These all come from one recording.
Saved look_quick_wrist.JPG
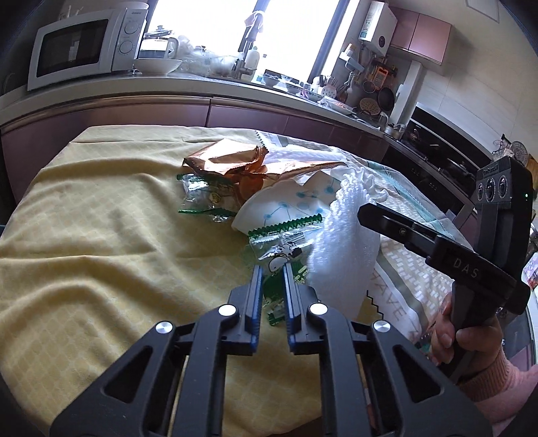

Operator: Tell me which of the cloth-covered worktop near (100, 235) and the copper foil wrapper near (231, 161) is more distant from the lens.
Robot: The copper foil wrapper
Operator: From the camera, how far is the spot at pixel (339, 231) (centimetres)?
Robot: ~14.1 centimetres
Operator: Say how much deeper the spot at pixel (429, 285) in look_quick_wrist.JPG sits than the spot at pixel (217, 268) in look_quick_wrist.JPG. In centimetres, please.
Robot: ~6.2 centimetres
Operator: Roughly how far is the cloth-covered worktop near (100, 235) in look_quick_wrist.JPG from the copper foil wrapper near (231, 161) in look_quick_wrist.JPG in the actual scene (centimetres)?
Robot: ~14.3 centimetres
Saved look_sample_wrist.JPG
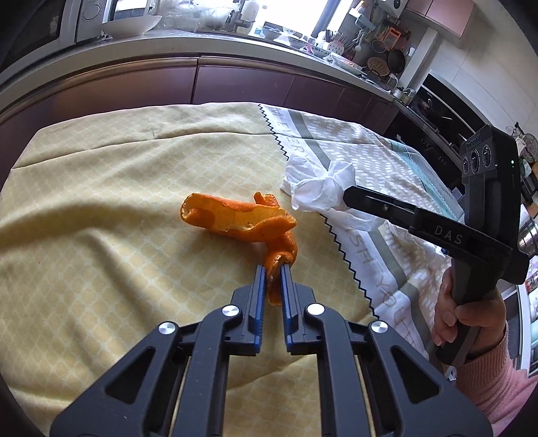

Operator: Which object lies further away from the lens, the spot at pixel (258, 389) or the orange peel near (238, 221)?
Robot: The orange peel near (238, 221)
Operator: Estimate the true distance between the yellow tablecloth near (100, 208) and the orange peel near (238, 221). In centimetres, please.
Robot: ~10.6 centimetres
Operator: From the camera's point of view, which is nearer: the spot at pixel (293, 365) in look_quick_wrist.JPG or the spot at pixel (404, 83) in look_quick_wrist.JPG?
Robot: The spot at pixel (293, 365) in look_quick_wrist.JPG
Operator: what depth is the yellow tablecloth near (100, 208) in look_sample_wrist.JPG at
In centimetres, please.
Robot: ~11.4 centimetres
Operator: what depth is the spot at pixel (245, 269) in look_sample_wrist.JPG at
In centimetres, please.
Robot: ~13.8 centimetres
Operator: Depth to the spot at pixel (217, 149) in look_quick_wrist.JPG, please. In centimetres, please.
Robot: ~22.2 centimetres
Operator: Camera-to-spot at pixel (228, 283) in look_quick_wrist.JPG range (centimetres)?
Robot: ~14.1 centimetres
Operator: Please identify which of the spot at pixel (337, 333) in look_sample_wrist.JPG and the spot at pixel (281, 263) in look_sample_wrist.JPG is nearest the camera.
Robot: The spot at pixel (337, 333) in look_sample_wrist.JPG
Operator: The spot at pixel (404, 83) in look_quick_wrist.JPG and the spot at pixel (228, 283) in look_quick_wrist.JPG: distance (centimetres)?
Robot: ~226.7 centimetres
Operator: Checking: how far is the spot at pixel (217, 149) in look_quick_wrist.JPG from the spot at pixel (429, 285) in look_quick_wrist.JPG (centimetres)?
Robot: ~32.4 centimetres
